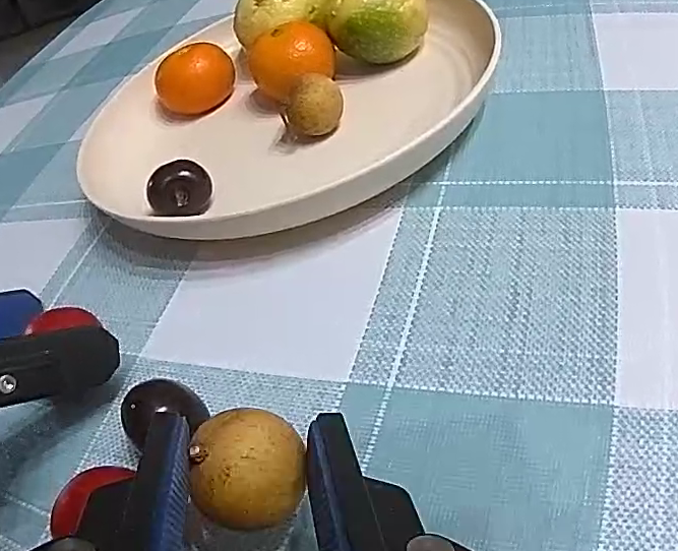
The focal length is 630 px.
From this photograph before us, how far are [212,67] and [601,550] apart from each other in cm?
26.9

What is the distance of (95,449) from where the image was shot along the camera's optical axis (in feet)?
0.596

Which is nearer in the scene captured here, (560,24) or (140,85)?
(560,24)

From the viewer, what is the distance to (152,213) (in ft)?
0.831

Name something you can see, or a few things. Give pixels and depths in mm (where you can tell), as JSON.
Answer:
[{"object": "dark plum", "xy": [156, 405]}, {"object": "yellow-brown round fruit", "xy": [247, 468], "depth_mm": 118}]

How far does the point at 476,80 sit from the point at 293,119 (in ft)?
0.259

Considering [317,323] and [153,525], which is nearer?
[153,525]

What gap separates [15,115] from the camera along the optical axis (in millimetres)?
434

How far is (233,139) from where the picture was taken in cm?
28.2

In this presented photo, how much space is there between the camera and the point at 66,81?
0.445 meters

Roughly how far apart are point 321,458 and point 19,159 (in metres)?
0.348

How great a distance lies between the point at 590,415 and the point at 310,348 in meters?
0.085

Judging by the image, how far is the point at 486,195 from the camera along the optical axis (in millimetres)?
212

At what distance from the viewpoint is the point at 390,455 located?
0.155m

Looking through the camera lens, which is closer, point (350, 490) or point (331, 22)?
point (350, 490)

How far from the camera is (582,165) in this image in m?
0.209

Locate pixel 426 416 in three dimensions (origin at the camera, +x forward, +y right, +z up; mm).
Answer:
(160, 23, -37)

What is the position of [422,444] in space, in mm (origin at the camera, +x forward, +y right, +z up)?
(155, 22, -43)
